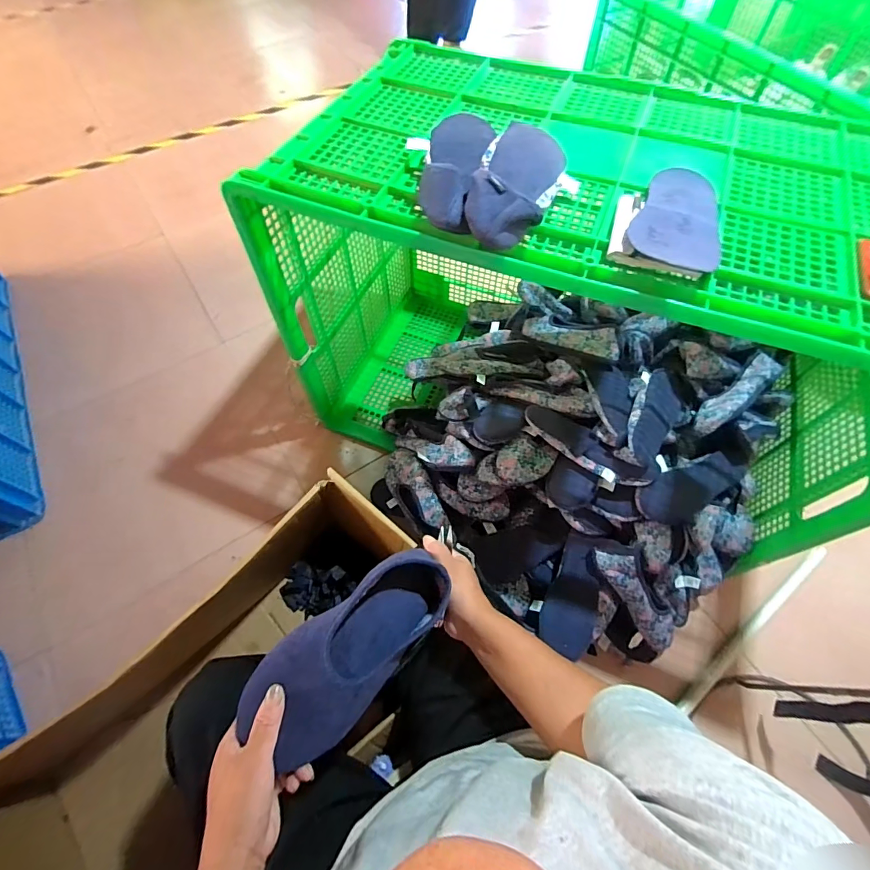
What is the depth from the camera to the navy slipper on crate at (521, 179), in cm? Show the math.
Edge pixels: (544, 130), (483, 247)
Actual size across the line of sight ≈ 16.8 cm
Size in the image = √((544 − 483)² + (247 − 130)²) = 132 px
Focal length ≈ 440 px
Depth = focal length × actual size / size in the image = 440 × 16.8 / 132 = 56.0 cm
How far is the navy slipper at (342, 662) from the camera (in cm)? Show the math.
Edge pixels: (444, 569), (274, 770)
Actual size across the line of sight ≈ 27.5 cm
Size in the image = √((444 − 274)² + (770 − 569)²) = 263 px
Depth = focal length × actual size / size in the image = 440 × 27.5 / 263 = 46.0 cm
